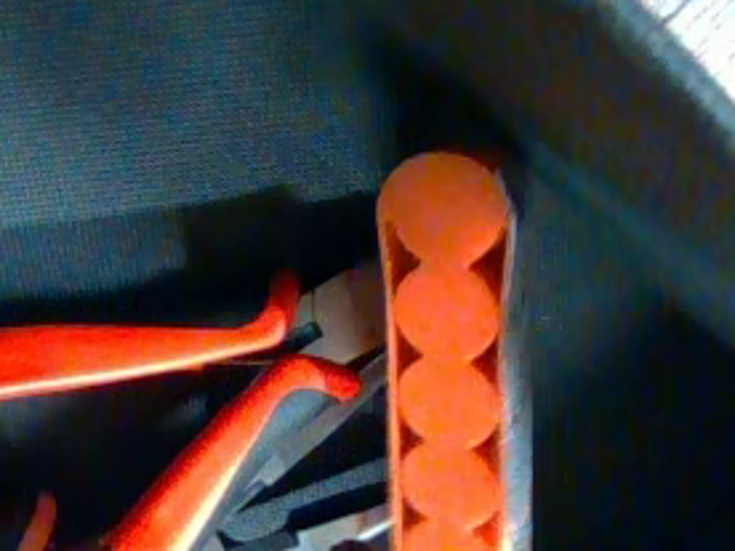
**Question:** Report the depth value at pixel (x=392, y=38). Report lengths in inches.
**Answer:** 4.9

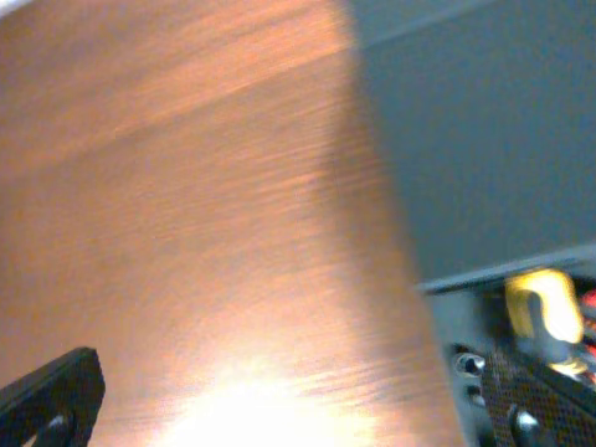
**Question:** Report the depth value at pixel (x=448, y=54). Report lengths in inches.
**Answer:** 10.5

